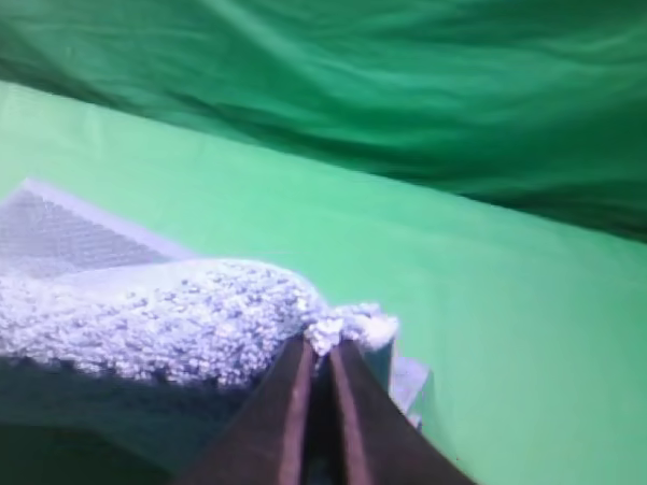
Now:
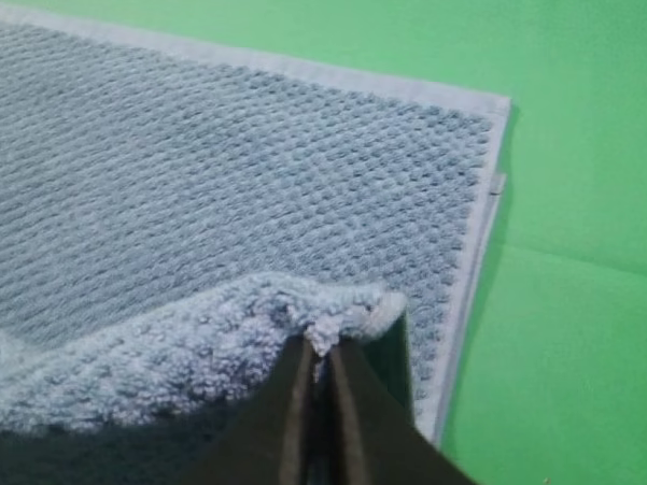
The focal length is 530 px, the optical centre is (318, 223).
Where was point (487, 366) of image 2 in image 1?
out of view
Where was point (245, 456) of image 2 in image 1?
on the gripper
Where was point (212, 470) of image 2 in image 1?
on the gripper
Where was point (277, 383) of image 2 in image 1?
on the gripper
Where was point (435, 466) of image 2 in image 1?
on the gripper
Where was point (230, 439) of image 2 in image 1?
on the gripper
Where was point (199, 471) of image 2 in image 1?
on the gripper
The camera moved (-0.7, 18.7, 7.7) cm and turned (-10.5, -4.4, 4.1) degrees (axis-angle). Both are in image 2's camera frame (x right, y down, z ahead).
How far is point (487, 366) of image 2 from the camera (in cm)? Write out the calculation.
Match in image 1: out of view, so can't triangulate
Depth ≈ 25.1 cm
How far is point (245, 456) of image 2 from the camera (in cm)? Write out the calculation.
Match in image 1: it moves with the camera, so can't triangulate
Depth ≈ 7.3 cm
